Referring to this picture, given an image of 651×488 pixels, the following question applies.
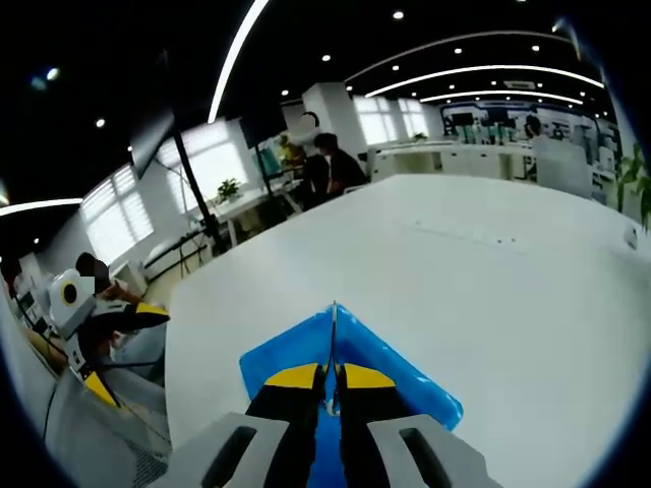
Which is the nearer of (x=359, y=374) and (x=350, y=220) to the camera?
(x=359, y=374)

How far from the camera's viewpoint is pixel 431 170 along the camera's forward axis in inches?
122.60

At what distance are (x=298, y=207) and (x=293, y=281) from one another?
2.004 meters

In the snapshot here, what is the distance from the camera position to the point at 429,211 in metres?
0.508

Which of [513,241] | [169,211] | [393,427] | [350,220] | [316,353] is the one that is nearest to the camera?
[393,427]

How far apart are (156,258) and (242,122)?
1.596 meters

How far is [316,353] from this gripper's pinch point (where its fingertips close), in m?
0.110

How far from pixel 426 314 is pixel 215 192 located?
429.4 centimetres

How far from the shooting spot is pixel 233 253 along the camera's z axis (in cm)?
64.9

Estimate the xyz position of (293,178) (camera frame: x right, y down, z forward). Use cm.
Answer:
(-39.7, -92.5, 226.7)

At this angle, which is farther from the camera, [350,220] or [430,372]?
[350,220]

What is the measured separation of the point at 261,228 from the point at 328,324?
2.734m

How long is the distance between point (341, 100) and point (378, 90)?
1.653 m

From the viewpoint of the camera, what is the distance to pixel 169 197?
10.227 ft

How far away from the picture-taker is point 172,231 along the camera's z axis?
10.843ft

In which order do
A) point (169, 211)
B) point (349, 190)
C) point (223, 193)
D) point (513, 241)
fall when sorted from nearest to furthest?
point (513, 241) < point (349, 190) < point (223, 193) < point (169, 211)

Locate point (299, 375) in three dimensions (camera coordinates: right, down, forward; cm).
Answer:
(-1.3, 5.1, 8.4)

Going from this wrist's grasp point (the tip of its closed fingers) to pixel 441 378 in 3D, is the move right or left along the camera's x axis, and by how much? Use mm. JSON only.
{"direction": "right", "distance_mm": 104}

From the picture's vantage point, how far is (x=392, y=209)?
588 millimetres

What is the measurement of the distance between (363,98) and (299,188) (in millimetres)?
3984

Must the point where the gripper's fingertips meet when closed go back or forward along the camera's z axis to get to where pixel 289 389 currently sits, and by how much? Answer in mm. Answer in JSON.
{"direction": "back", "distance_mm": 53}

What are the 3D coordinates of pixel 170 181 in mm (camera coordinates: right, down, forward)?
(-2995, -1502, 3046)

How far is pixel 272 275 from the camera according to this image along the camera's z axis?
44.0cm

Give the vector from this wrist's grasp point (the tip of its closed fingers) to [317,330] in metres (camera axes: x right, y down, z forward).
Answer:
(-0.016, 0.013, 0.094)

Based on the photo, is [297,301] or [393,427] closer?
[393,427]

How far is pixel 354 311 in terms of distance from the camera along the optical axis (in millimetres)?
282

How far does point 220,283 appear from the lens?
47.9 cm
